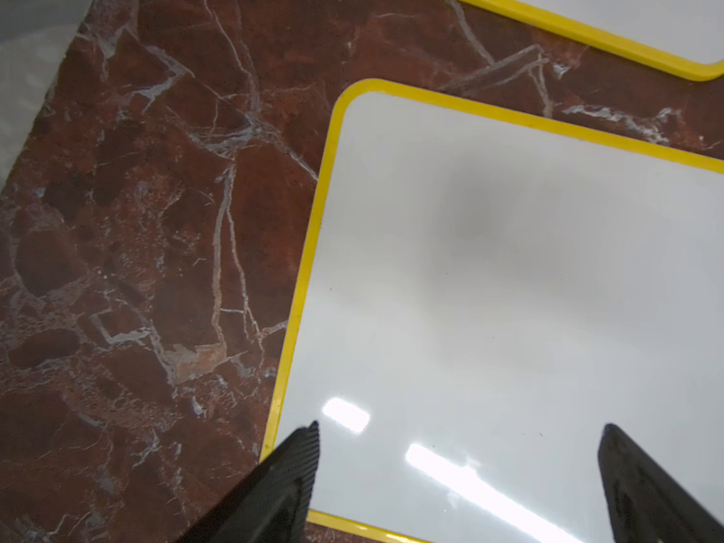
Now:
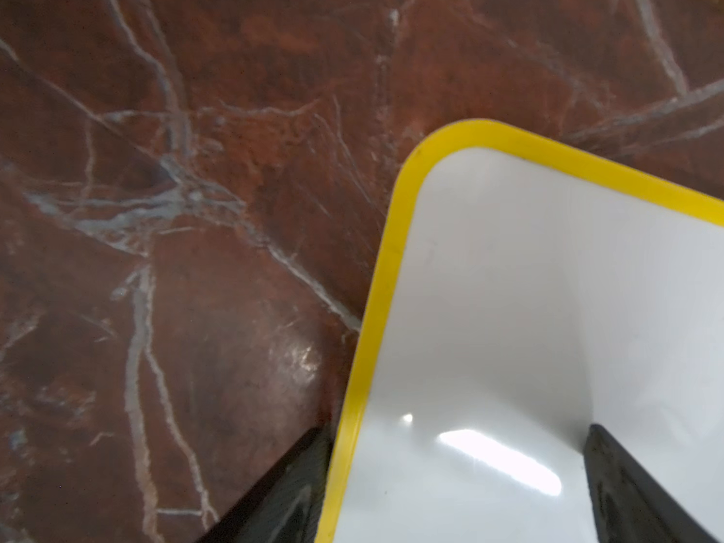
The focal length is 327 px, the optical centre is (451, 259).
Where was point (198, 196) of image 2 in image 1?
[260, 130]
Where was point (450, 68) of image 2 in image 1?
[375, 63]
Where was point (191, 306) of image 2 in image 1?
[251, 185]
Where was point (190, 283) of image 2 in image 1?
[252, 172]
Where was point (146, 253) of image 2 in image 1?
[233, 158]
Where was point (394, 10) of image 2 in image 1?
[349, 42]
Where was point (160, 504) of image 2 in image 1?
[222, 305]
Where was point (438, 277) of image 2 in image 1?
[372, 162]
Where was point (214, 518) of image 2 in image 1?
[250, 315]
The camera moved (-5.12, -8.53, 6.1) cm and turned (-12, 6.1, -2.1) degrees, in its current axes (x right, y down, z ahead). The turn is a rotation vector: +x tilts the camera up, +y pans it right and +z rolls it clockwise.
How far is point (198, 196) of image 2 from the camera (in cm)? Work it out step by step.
Same point in image 1: (260, 130)
Lens distortion: small, but non-square pixels can throw off triangulation
Depth by eye: about 8.0 cm
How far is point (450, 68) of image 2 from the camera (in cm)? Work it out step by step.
Same point in image 1: (375, 63)
Lens distortion: small, but non-square pixels can throw off triangulation
Depth by eye: about 7.8 cm
